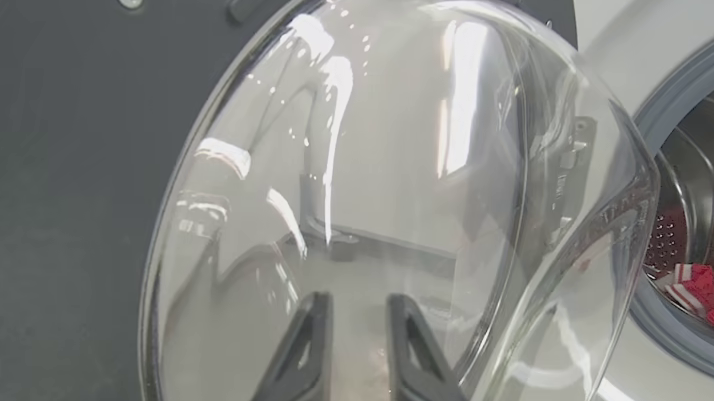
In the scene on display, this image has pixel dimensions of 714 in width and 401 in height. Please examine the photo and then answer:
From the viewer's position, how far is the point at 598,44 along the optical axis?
37.5cm

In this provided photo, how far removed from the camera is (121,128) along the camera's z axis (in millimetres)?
115

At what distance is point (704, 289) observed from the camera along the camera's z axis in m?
0.46

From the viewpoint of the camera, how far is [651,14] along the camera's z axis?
36.1cm

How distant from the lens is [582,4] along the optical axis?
14.34 inches

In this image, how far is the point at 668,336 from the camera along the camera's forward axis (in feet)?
1.38

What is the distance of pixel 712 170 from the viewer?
2.173 feet
